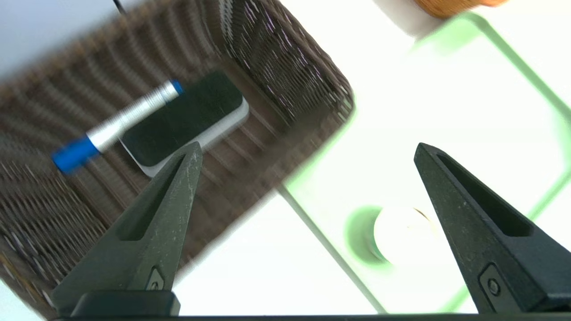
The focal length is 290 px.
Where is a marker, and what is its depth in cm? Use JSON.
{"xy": [72, 156], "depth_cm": 28.5}
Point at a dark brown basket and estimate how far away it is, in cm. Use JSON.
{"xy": [177, 39], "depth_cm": 29.4}
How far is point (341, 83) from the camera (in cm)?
25.9
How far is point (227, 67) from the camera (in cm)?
34.6
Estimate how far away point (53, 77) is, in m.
0.232
